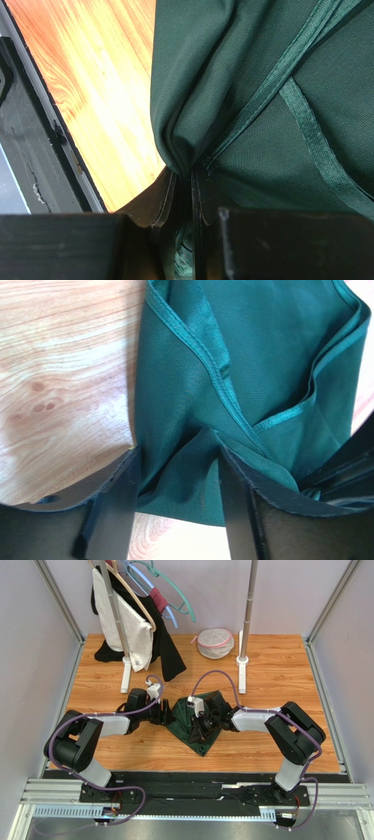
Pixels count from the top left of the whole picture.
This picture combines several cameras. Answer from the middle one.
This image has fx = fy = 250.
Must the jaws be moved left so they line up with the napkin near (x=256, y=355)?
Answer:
no
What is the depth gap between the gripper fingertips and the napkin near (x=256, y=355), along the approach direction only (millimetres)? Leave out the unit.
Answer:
83
